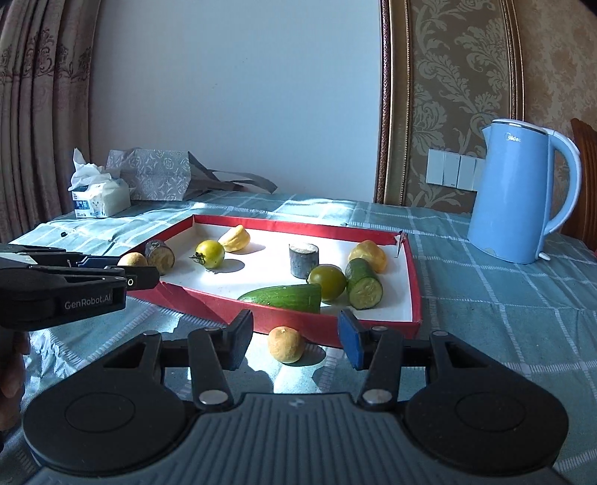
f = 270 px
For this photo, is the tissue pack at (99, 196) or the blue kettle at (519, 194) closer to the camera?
the blue kettle

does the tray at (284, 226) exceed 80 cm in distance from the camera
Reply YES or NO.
NO

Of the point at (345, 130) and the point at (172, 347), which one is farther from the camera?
the point at (345, 130)

